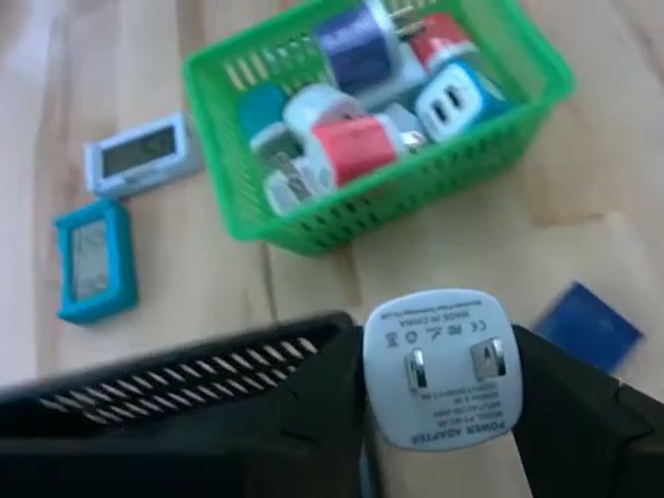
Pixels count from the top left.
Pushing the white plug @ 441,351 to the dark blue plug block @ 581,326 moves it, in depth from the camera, farther
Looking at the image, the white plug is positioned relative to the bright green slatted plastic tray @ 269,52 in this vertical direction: down.
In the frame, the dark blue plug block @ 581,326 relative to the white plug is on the right.
